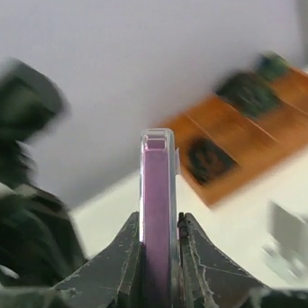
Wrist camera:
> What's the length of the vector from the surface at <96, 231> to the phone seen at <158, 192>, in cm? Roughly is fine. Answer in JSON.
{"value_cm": 70}
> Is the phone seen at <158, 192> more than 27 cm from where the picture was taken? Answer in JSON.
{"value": false}
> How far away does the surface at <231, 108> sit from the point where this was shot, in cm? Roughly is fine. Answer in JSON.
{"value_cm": 84}
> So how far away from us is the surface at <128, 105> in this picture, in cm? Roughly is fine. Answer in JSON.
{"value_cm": 85}
